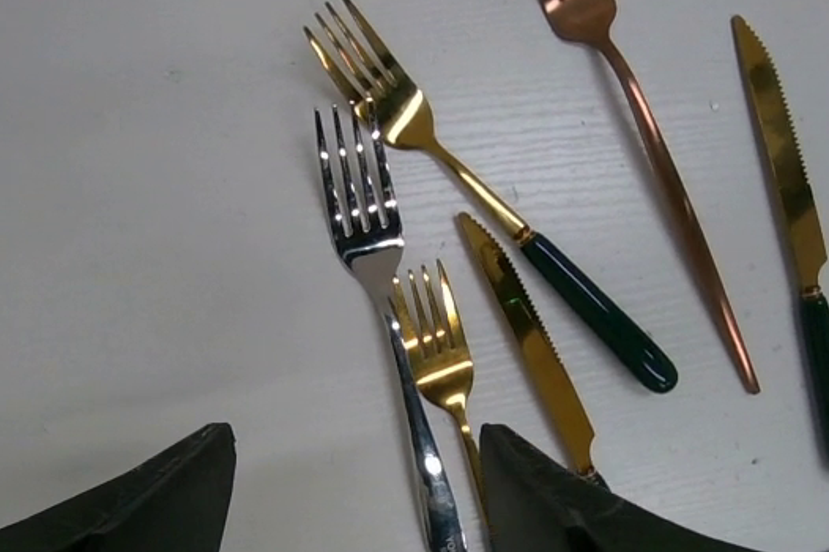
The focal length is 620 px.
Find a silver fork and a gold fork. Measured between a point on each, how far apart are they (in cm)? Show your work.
Silver fork: pixel (366, 242), depth ~ 23.2 cm
Gold fork: pixel (437, 346), depth ~ 23.9 cm
Offset in the image plane ~ 4.7 cm
Depth offset = 23.9 - 23.2 = 0.7 cm
Straight-line distance = sqrt(offset in the image plane**2 + depth offset**2) = sqrt(4.7**2 + 0.7**2) = 4.8 cm
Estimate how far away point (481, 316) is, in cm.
24.1
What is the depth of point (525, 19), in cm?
23.1
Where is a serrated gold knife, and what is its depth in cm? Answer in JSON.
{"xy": [773, 123], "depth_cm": 24.4}
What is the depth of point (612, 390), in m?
0.250
